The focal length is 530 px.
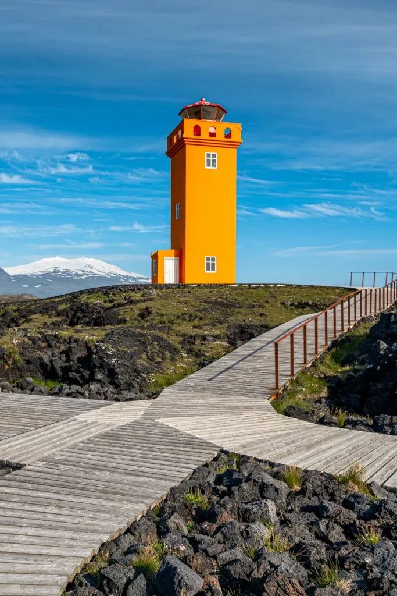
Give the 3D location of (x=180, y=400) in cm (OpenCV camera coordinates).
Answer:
(-34, 194, 1009)

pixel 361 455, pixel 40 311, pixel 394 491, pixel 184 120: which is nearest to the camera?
pixel 394 491

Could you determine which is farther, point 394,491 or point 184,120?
point 184,120

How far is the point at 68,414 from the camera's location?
28.6 ft

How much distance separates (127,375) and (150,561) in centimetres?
900

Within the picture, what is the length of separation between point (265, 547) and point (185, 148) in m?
29.4

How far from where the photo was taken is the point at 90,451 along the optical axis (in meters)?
6.76

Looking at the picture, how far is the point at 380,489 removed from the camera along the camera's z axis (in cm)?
564

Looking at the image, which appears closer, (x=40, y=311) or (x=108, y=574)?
(x=108, y=574)

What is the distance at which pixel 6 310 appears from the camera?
24.1 m

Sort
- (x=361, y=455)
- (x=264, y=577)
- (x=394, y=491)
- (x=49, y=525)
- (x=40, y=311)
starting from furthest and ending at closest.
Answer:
(x=40, y=311), (x=361, y=455), (x=394, y=491), (x=49, y=525), (x=264, y=577)

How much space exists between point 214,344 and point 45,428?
912 centimetres

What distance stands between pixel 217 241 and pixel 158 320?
13.8 m

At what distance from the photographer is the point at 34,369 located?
46.0ft

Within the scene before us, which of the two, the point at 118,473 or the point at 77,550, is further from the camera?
the point at 118,473

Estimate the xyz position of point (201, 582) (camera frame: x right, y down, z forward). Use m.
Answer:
(0.03, 2.09, 3.92)

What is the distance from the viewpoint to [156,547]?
4.50 m

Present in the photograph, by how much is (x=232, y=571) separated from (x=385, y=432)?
4822mm

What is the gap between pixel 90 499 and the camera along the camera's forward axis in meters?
5.24

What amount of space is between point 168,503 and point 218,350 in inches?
417

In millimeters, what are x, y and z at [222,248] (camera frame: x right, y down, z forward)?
(1448, -2984, 32375)

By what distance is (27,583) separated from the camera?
3.83 m

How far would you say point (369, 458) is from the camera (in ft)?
21.5
